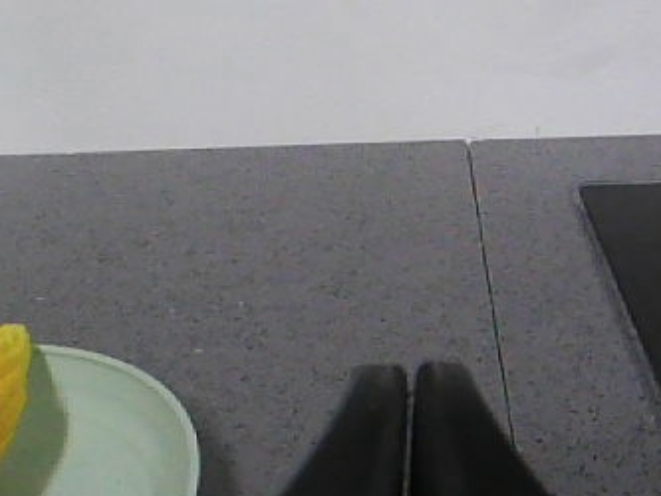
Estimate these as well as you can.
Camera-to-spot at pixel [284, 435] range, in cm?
About 37.3 centimeters

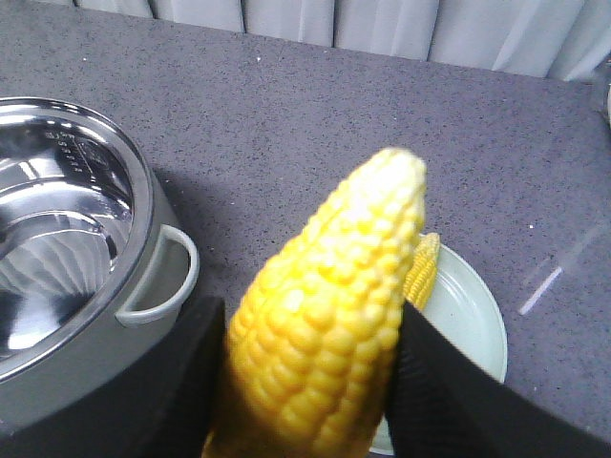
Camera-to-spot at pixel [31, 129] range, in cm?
About 40.1 centimeters

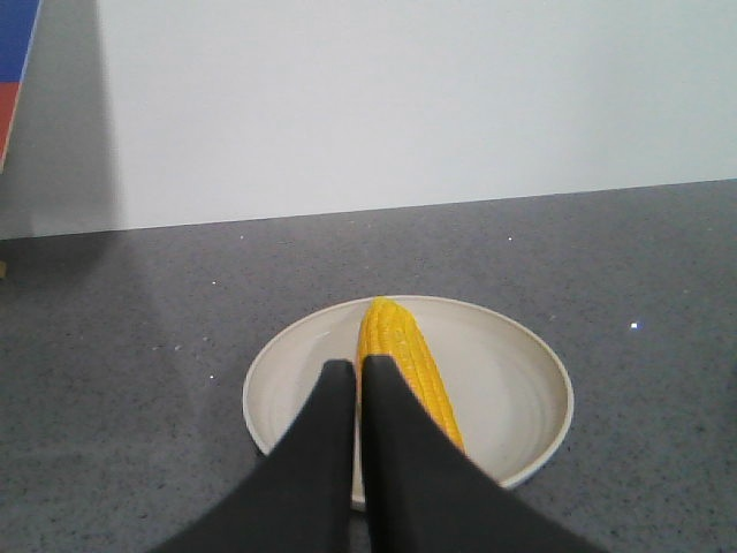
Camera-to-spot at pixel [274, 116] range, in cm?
About 64.1 centimeters

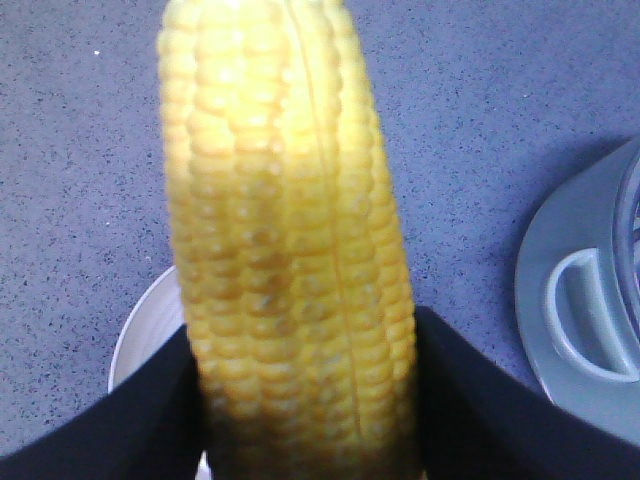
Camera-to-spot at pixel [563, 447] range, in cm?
About 6.5 centimeters

